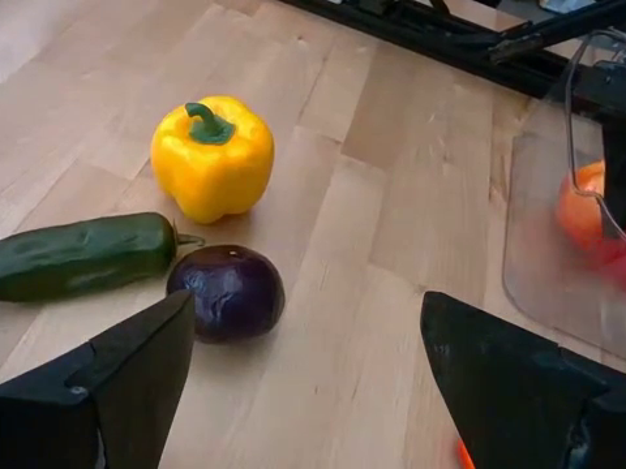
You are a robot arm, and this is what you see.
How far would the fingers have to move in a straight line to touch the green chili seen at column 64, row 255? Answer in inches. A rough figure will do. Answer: From the end effector fingertips to the green chili seen at column 64, row 255 it is 7 inches.
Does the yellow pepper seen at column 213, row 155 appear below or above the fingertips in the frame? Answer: In the frame, the yellow pepper seen at column 213, row 155 is above the fingertips.
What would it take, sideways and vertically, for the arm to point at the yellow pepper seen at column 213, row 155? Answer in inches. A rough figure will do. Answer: The horizontal and vertical correction to target the yellow pepper seen at column 213, row 155 is 2 inches left and 1 inch up.
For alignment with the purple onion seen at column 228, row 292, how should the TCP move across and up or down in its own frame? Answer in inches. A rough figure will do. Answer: In the tool frame, pointing the fingers straight at the purple onion seen at column 228, row 292 calls for a shift of 1 inch left and 2 inches down.
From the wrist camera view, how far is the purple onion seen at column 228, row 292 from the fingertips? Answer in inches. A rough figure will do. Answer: The gap between the jaw tips and the purple onion seen at column 228, row 292 is about 5 inches.
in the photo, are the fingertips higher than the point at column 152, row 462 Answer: Yes.
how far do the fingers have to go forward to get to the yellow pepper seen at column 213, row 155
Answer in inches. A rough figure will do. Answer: Projected onto the approach axis, the distance from the fingertips to the yellow pepper seen at column 213, row 155 comes to 6 inches.
